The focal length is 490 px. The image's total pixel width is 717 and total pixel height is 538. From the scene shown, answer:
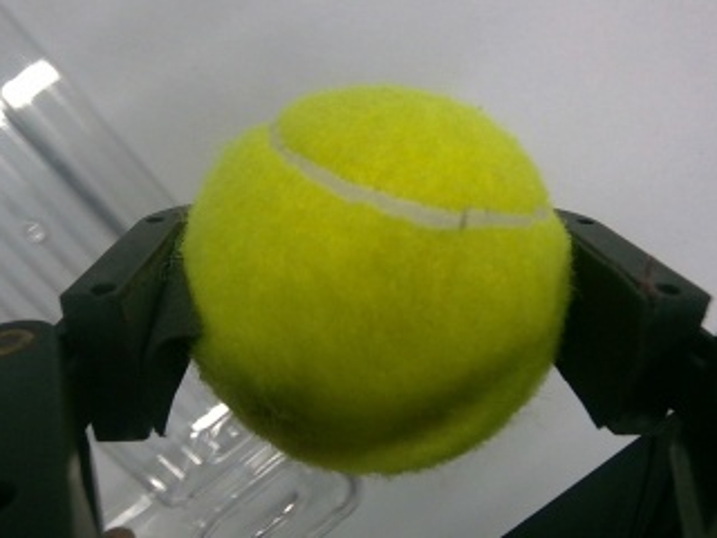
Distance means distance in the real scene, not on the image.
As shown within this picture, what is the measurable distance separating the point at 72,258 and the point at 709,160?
0.884ft

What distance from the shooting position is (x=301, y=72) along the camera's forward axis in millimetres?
184

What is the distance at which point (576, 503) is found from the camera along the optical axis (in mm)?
245

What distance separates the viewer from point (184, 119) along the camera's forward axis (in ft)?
0.594

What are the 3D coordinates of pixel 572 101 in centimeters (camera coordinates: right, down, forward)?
(8.7, -6.8, 20.2)

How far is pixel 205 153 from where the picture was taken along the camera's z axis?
18.4cm

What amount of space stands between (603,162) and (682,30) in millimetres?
60

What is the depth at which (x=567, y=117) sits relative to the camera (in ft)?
0.665

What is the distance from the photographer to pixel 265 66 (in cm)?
18.1

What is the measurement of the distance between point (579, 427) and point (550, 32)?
0.177 metres

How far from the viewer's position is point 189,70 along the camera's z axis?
17.8 centimetres

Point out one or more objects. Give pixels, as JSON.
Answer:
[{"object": "tennis ball", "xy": [375, 274]}]

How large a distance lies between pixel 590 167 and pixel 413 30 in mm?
94

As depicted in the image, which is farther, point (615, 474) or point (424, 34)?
point (615, 474)

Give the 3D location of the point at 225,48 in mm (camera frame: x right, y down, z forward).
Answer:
(-50, -82, 178)

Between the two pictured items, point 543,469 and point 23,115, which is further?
point 543,469

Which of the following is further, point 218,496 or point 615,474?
point 615,474

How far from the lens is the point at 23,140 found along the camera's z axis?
17.4 cm
